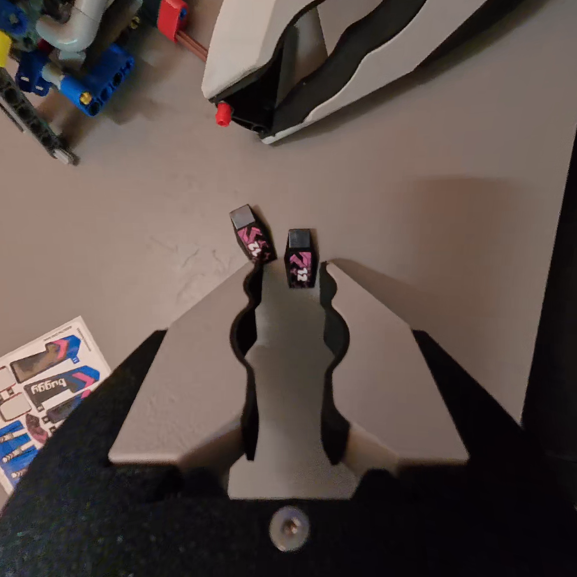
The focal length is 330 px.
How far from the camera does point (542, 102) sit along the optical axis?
5.65 inches

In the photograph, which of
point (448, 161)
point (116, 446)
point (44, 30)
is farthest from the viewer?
point (448, 161)

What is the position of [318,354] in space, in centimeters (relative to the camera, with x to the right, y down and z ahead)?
(1.5, 3.2, 15.7)

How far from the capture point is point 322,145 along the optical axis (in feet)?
0.498

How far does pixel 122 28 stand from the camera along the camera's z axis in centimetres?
14.2

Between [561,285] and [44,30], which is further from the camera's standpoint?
[561,285]

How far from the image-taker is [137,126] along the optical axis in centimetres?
15.7

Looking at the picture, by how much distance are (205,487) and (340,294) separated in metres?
0.071

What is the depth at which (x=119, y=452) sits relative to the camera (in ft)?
0.208

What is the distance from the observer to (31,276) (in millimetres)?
165

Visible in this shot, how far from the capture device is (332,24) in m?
0.148

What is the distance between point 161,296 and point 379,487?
0.134 m

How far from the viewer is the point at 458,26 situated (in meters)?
0.121

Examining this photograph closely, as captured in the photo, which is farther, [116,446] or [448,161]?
[448,161]

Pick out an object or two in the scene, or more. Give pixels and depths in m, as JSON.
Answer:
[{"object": "sticker sheet", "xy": [26, 397], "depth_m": 0.168}, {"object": "grey table", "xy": [111, 226], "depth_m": 0.161}]

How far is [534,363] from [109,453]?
18.8cm

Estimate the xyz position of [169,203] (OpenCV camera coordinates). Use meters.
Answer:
(-0.056, -0.039, 0.158)

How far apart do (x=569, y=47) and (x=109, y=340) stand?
0.244 m
